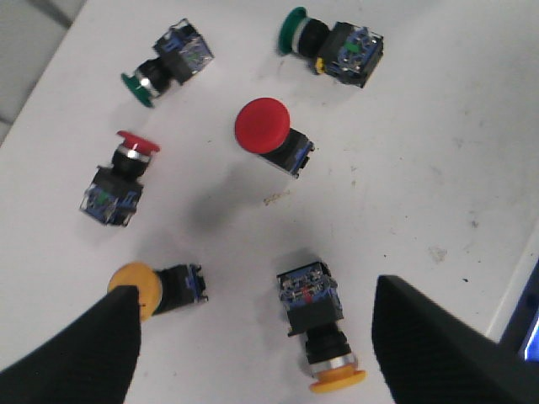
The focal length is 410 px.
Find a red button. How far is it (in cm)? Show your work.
Location: (263, 122)
Opposite edges: (262, 98), (262, 153)
Span in pixels = 153 - 98 = 55 px
Real span ~ 3.8 cm
Distance = focal length * real span / span in pixels = 410 * 3.8 / 55 = 28.3 cm
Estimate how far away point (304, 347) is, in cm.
29.8
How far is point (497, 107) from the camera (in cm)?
29.1
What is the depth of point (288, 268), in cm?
31.3
